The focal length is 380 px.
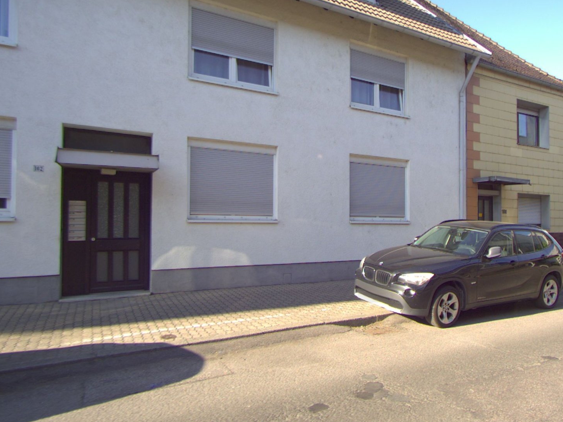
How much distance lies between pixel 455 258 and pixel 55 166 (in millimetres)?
6506

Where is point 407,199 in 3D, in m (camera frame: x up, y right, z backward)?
(0.30, 3.40, -10.15)

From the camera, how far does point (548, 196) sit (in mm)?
12897

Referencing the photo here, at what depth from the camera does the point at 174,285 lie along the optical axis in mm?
7590

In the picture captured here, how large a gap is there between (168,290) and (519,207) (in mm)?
11642

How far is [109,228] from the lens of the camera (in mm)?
7440

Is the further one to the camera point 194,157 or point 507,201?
point 507,201

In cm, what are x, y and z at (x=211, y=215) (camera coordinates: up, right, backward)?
(-10, -144, -800)

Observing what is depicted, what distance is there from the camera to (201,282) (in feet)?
25.6

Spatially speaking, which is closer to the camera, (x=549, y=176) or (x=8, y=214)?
(x=8, y=214)

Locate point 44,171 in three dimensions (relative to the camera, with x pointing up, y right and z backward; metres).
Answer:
(0.64, -3.97, -6.70)

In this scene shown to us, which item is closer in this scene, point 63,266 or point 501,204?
point 63,266

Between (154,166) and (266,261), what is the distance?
302cm

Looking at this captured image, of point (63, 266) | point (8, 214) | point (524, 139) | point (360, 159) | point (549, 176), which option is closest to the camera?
point (8, 214)

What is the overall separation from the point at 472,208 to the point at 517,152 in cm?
293

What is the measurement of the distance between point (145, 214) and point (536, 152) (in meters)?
12.6

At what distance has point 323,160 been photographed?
902 centimetres

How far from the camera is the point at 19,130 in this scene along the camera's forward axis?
6.60 metres

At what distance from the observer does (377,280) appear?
6.10m

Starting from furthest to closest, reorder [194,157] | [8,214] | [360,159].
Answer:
[360,159] → [194,157] → [8,214]

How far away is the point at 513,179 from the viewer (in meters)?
12.1

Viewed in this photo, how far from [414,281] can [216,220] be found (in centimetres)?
418

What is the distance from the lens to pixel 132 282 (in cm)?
761
